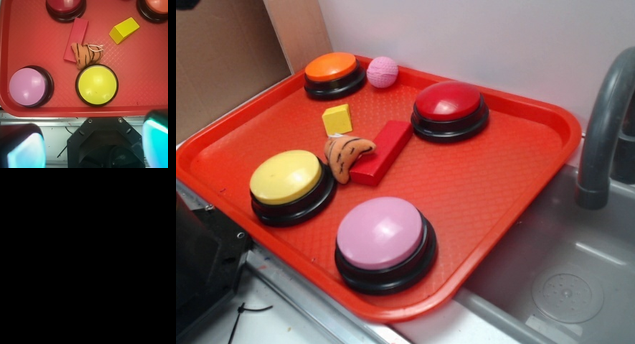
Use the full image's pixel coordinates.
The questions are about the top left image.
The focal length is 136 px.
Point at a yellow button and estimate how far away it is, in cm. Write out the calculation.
Location: (96, 84)
Edges: (83, 69), (110, 101)
Span in the image = √((110 − 83)² + (101 − 69)²) = 42 px
Actual span ≈ 7.9 cm
Depth = focal length × actual span ÷ span in the image = 136 × 7.9 ÷ 42 = 25.6 cm
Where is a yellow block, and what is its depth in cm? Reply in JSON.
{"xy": [124, 30], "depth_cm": 27.1}
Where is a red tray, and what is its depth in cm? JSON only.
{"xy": [7, 43], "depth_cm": 28.7}
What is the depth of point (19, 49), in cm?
28.8
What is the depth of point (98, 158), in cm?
19.0
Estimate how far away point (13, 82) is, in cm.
24.1
